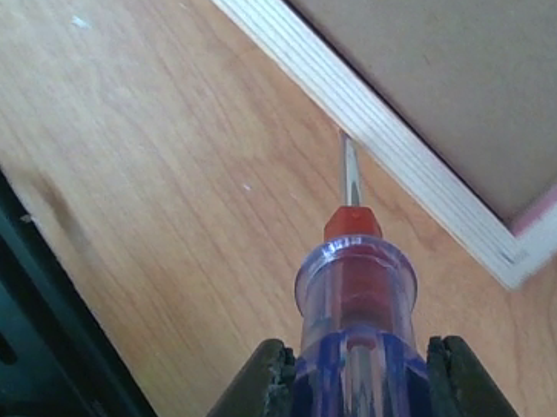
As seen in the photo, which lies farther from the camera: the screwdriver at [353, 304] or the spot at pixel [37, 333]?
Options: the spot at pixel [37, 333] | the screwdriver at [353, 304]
the spot at pixel [37, 333]
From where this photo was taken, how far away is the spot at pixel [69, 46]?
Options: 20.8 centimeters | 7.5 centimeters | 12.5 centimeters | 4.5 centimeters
20.8 centimeters
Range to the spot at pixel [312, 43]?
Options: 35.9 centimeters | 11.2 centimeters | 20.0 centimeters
20.0 centimeters
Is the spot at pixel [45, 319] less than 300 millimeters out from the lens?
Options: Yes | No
Yes
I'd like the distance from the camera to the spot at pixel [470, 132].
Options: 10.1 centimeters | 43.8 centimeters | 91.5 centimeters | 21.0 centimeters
21.0 centimeters
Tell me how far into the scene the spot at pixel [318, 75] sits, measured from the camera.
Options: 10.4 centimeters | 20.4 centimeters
20.4 centimeters
